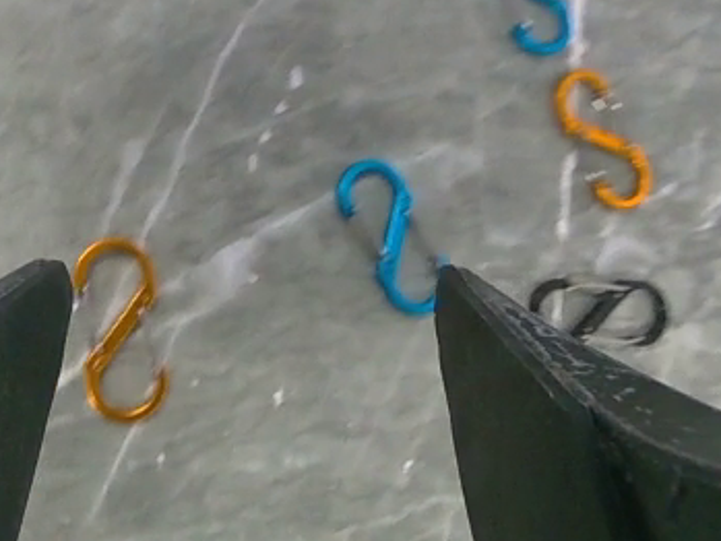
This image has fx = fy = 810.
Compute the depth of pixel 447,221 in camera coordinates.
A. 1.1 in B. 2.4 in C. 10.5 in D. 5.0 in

C

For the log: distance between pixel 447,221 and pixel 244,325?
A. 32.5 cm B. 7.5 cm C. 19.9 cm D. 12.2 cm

B

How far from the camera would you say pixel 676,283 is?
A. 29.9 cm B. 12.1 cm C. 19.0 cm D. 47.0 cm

A

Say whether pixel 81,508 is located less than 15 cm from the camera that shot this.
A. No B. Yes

A

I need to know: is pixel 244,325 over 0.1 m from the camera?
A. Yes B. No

A

